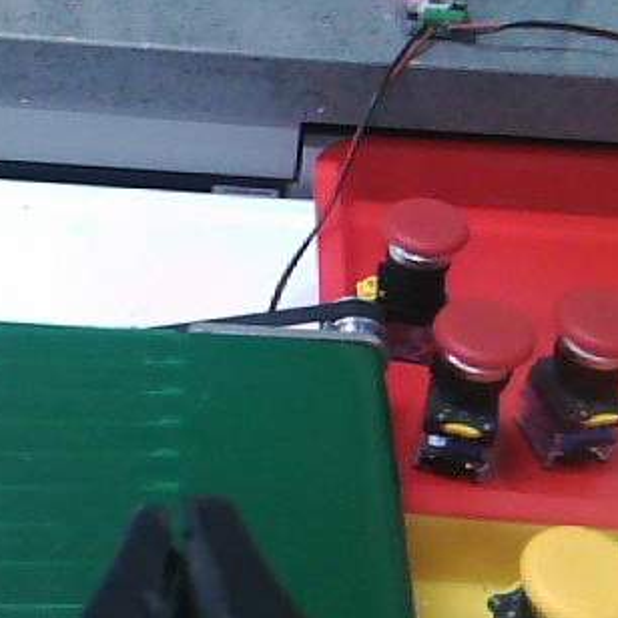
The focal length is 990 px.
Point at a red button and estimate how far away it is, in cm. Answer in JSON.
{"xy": [426, 227], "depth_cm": 42.9}
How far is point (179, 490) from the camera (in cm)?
33.7
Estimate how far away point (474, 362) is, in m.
0.375
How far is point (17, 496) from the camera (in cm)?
33.3
